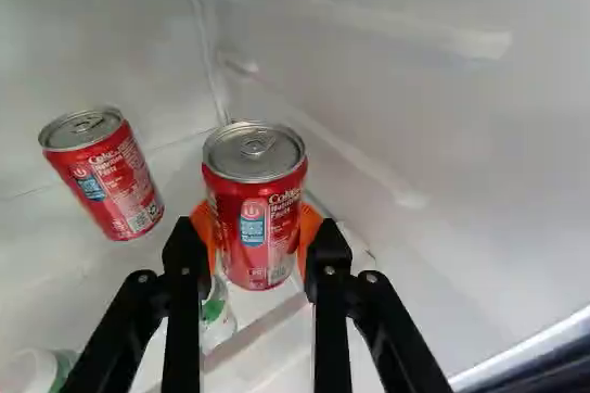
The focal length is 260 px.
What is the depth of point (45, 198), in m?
0.311
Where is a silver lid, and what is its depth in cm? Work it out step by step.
Pixel: (247, 152)
Endpoints: (203, 152), (304, 152)
Size in the image = 304 − 203 = 101 px
Physical size ≈ 5.1 cm
Distance from the camera = focal length × physical size ÷ size in the image = 260 × 5.1 ÷ 101 = 13.1 cm
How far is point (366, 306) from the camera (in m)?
0.113
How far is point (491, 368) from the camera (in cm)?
15.8
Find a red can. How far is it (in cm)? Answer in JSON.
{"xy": [91, 148], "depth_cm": 16.6}
